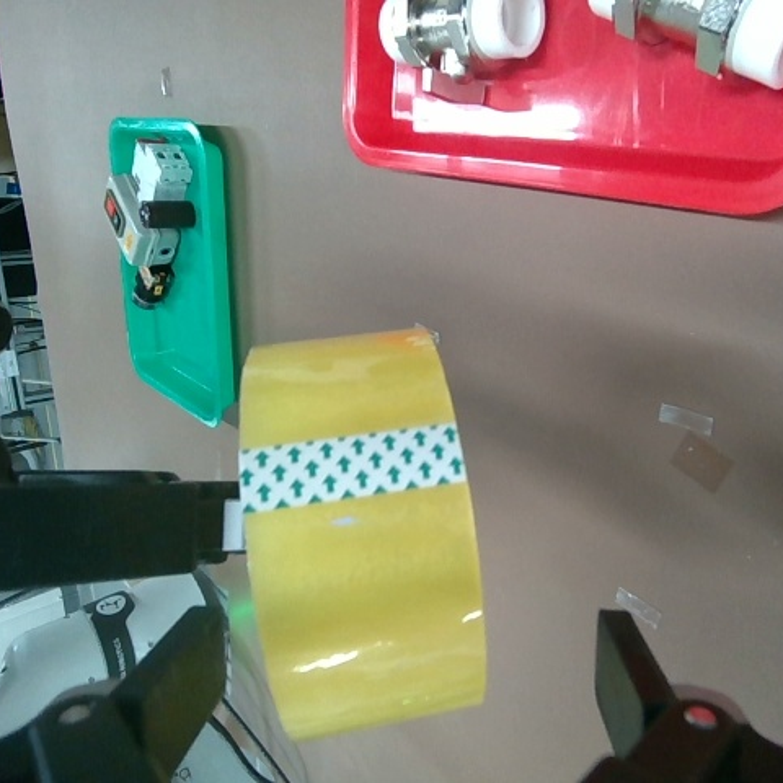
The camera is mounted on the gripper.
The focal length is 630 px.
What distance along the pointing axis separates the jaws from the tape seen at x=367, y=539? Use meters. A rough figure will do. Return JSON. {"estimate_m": 0.02}
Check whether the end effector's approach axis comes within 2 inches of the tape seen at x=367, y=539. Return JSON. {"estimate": true}
